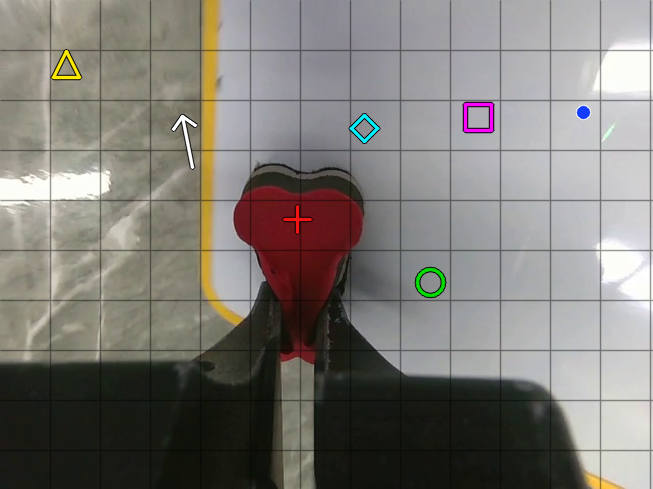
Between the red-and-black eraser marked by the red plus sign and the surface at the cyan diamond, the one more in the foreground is the red-and-black eraser marked by the red plus sign.
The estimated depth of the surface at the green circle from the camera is 6 inches.
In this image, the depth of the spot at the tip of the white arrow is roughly 6 inches.
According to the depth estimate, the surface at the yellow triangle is 6 inches from the camera.
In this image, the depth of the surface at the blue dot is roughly 4 inches.
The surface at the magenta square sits 5 inches from the camera.
